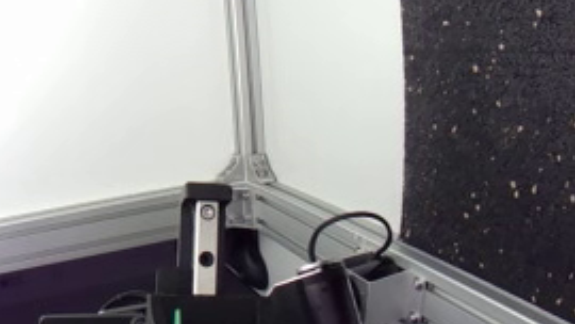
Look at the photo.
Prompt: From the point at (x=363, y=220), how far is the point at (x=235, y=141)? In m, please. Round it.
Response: 0.32 m

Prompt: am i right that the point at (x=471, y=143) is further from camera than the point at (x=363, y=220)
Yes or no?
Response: no

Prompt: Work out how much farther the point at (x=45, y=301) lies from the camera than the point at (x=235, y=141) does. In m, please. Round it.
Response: 1.71 m

